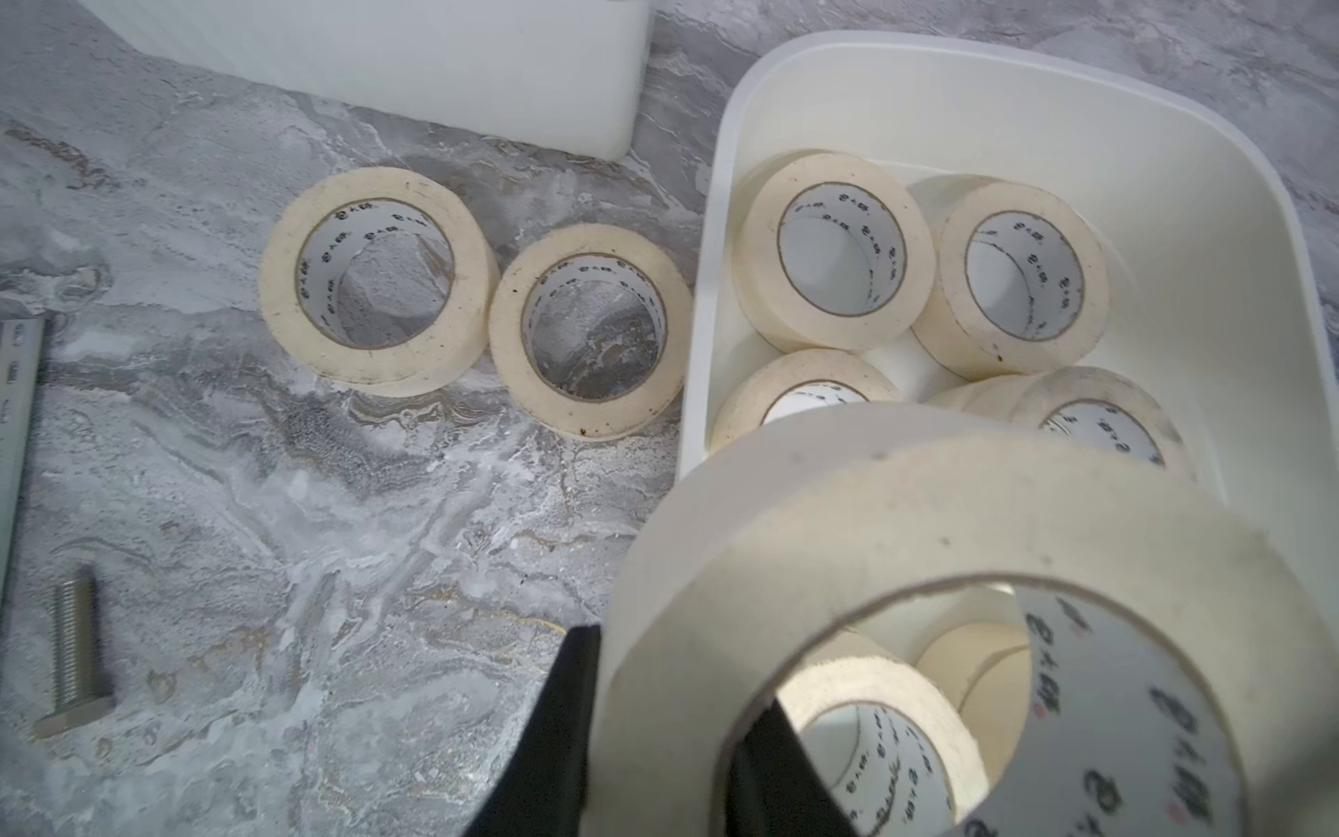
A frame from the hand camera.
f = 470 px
Check whether the tape roll at (360, 204) measures more than 50 mm from side to side.
A. No
B. Yes
Answer:
B
What's the camera depth reading for the shallow off-white plastic storage box at (946, 109)?
A. 171 mm
B. 277 mm
Answer:
B
Distance of the tape roll at (360, 204) from the lens?
A. 257 mm
B. 391 mm
Answer:
A
Estimate the real-world distance between the shallow off-white plastic storage box at (946, 109) and the tape roll at (360, 204).
A. 632 mm
B. 340 mm
Answer:
B
